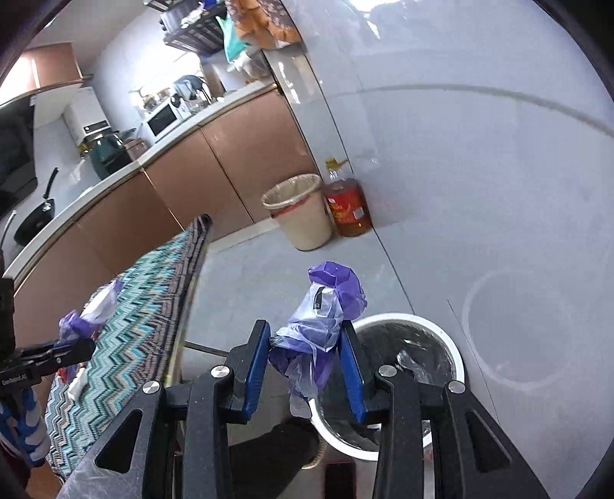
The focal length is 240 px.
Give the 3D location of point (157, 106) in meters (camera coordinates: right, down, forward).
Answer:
(-1.144, -1.266, 1.270)

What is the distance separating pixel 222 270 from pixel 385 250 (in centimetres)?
88.4

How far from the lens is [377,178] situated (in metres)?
0.56

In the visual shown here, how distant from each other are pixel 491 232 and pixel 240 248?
4.492ft

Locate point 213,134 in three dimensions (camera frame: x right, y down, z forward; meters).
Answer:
(-0.457, -0.679, 1.009)

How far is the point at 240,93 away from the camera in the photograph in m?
0.88

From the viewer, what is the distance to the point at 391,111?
0.26 meters

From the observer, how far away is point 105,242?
2.522 feet

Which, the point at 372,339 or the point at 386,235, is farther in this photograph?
the point at 386,235

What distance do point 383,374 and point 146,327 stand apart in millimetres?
348

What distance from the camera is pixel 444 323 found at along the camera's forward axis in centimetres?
37.4

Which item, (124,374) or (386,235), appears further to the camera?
(386,235)

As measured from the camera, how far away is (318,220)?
39.91 inches

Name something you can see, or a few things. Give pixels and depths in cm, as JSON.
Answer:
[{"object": "purple wrapper", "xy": [322, 319], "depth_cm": 11.5}, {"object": "white bin", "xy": [457, 346], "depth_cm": 31.7}]

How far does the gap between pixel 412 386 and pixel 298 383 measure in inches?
2.26

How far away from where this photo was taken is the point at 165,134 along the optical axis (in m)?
1.40

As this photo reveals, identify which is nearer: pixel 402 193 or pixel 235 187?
pixel 402 193

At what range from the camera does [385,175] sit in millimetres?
456
